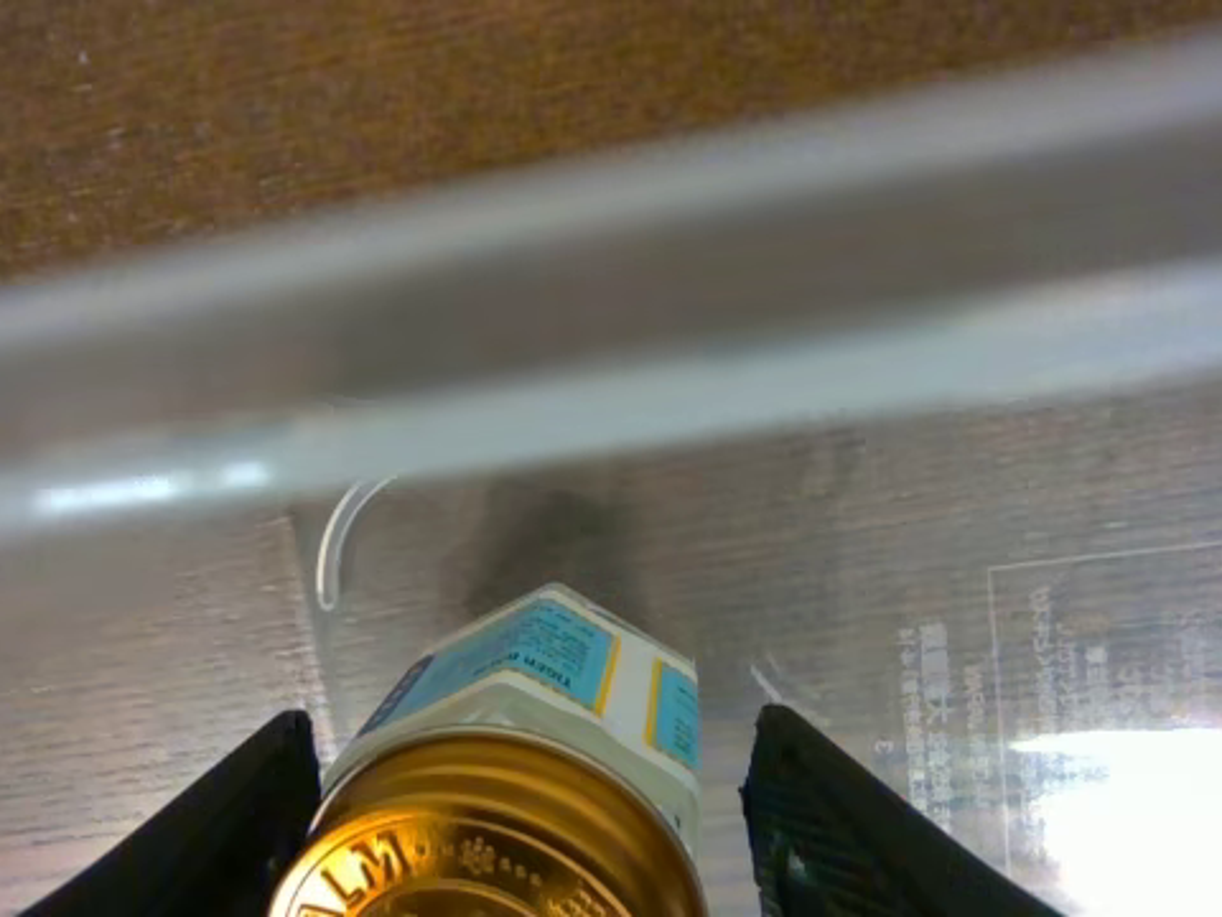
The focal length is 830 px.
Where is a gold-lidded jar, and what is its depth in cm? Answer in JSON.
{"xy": [479, 824], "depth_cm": 6.8}
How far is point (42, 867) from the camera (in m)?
0.147
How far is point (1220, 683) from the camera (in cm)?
11.2
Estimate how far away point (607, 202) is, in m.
0.115
